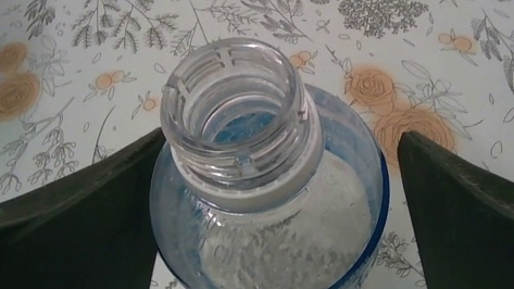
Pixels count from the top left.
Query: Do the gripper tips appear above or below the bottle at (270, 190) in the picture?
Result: above
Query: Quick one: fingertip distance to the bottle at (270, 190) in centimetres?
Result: 6.5
